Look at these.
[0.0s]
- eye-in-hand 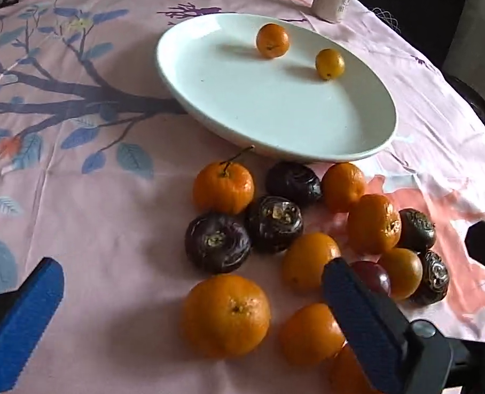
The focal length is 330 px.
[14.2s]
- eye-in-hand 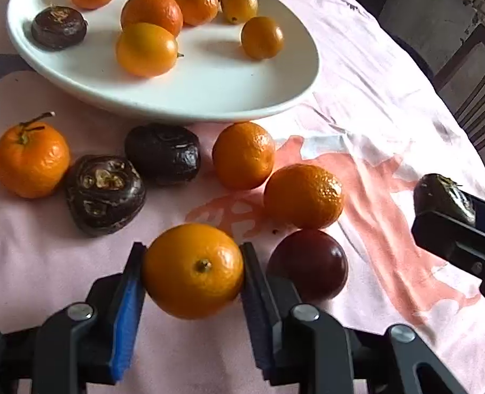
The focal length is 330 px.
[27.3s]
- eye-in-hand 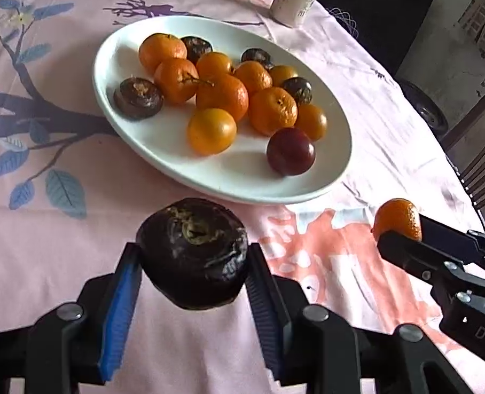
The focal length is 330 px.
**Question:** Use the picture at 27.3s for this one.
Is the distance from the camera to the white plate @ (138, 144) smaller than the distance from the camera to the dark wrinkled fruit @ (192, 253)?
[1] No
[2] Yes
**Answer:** 1

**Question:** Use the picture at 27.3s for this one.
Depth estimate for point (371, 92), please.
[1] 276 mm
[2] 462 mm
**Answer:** 2

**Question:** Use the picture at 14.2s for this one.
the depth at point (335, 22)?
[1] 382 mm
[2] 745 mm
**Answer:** 1

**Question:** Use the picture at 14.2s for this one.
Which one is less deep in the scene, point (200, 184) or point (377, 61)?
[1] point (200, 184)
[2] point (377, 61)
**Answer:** 1

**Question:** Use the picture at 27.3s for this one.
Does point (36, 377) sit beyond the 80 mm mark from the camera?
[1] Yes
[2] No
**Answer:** 2

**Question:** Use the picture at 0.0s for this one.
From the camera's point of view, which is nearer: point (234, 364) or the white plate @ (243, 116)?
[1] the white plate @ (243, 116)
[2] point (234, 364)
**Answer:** 2

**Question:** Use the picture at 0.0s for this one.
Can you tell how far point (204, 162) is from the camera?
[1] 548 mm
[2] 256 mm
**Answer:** 2

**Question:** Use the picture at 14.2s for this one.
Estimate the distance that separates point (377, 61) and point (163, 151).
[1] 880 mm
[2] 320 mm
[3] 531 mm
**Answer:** 2

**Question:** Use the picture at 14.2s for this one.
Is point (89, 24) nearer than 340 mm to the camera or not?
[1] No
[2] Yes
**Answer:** 2

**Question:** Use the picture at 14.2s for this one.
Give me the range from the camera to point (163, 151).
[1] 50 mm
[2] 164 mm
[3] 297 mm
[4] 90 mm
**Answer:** 2

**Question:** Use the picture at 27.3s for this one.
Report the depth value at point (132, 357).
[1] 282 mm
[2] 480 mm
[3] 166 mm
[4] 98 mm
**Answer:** 3

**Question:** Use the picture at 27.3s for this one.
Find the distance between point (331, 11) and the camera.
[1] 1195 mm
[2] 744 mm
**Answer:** 1

